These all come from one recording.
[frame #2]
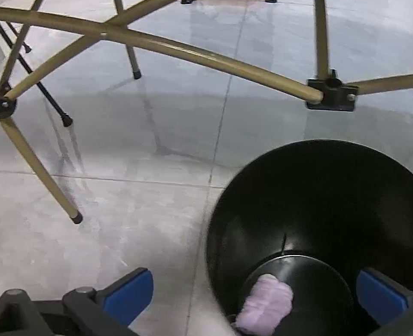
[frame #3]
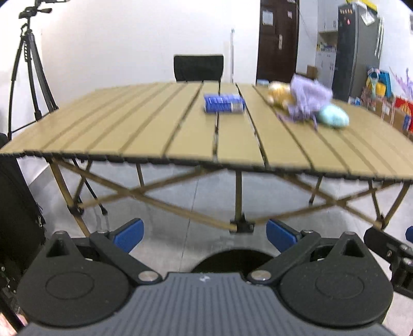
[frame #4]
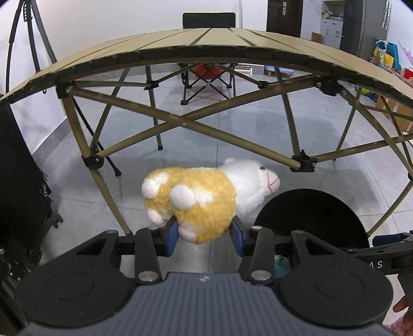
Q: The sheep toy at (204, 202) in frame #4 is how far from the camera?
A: 0.121 meters.
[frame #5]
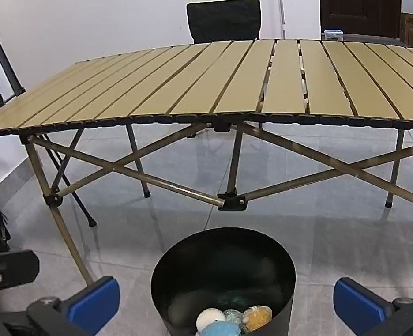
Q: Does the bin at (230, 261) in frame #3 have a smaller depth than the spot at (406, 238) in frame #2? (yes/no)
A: No.
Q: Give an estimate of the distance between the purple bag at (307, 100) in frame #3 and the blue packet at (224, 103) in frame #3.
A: 0.167 meters.
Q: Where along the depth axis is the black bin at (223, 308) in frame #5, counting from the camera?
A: 0.644 meters.
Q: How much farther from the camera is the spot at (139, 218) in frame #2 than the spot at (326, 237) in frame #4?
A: 0.248 meters.
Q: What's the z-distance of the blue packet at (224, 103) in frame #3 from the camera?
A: 0.338 meters.
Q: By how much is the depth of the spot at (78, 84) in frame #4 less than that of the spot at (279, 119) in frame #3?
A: 0.106 meters.
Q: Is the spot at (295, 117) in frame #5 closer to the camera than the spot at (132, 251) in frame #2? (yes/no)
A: Yes.
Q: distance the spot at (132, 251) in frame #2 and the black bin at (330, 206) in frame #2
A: 0.347 meters.
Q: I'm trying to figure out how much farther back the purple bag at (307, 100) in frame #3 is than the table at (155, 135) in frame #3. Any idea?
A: 0.055 meters.
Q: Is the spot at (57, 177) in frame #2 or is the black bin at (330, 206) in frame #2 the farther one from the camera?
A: The spot at (57, 177) in frame #2.
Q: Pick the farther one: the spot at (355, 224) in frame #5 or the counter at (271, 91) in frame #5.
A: The spot at (355, 224) in frame #5.
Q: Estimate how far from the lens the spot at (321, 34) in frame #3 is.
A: 2.700 meters.
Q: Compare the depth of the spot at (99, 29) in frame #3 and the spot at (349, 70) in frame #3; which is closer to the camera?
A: The spot at (99, 29) in frame #3.
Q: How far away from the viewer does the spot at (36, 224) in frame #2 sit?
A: 0.599 meters.
